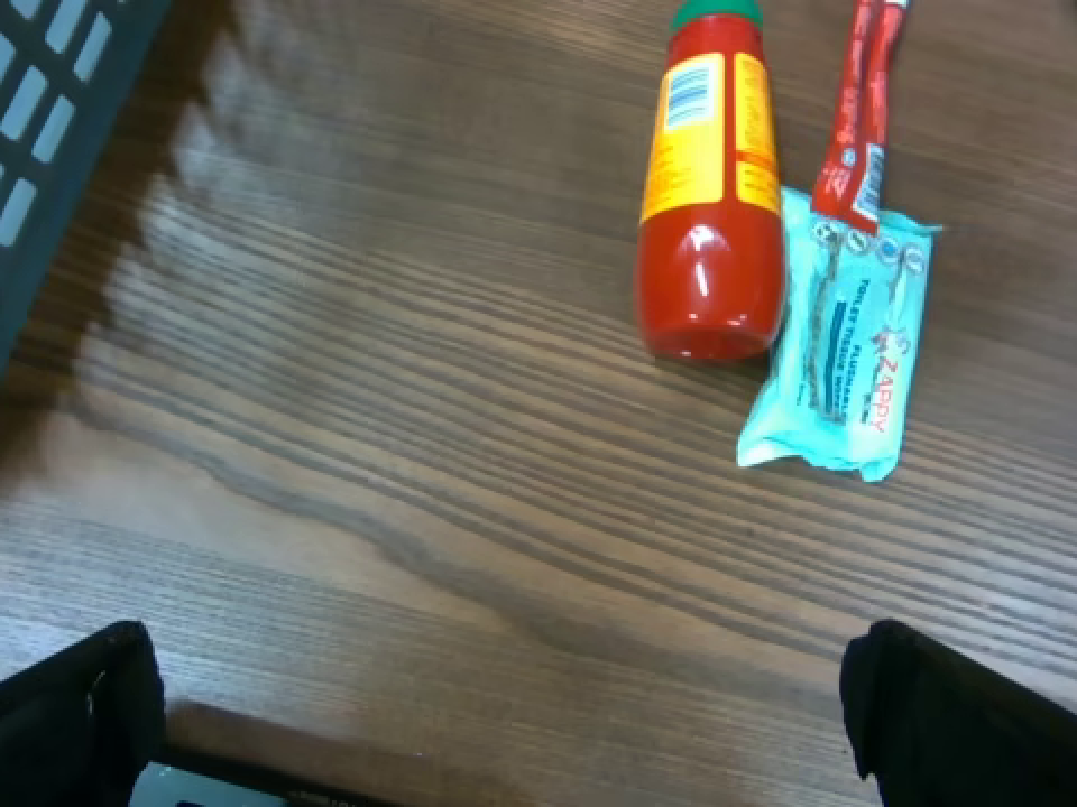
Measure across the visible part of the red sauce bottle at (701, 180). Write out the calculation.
Actual size: about 5.1 cm
Endpoints: (649, 180), (777, 180)
Size in the image = 777 - 649 = 128 px
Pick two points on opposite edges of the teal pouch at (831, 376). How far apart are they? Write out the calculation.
Actual size: about 10.3 cm
Endpoints: (816, 464), (858, 231)
Size in the image = sqrt((858 - 816)^2 + (464 - 231)^2) = 237 px
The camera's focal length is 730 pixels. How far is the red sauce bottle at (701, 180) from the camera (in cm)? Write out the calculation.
Distance from the camera = focal length * actual size / size in the image = 730 * 5.1 / 128 = 29.1 cm
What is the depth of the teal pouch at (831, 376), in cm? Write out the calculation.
Distance from the camera = focal length * actual size / size in the image = 730 * 10.3 / 237 = 31.7 cm
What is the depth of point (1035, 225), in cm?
34.7
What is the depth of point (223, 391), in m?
0.331
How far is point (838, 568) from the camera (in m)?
0.332
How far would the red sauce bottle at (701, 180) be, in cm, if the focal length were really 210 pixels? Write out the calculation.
Distance from the camera = focal length * actual size / size in the image = 210 * 5.1 / 128 = 8.4 cm
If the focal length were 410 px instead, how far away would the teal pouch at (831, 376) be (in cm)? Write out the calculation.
Distance from the camera = focal length * actual size / size in the image = 410 * 10.3 / 237 = 17.8 cm
